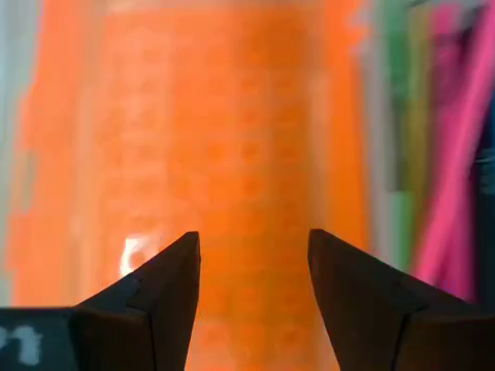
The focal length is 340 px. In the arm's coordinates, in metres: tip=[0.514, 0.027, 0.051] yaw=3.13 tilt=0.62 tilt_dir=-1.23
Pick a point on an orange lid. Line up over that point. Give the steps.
Orange lid: at (235, 206)
Where the gripper would land: (272, 251)
Gap right in the image ≈ -0.017 m
Gap up in the image ≈ 0.022 m
Image right, in the arm's axes = (cos(yaw), sin(yaw)) = (cos(3.13), sin(3.13)) = (-1.000, 0.012)
Image up, in the arm's axes = (-sin(yaw), cos(yaw)) = (-0.012, -1.000)
Move = gap right × image right + gap up × image up = -0.017 × (-1.000, 0.012) + 0.022 × (-0.012, -1.000) = (0.017, -0.022) m
Target = tip + move = (0.514, 0.027) + (0.017, -0.022) = (0.531, 0.005) m
Distance to move = √(0.017² + (-0.022)²) = 0.028 m
Lined up before moving (within 0.02 m)? 0.028 ≥ 0.02, so no
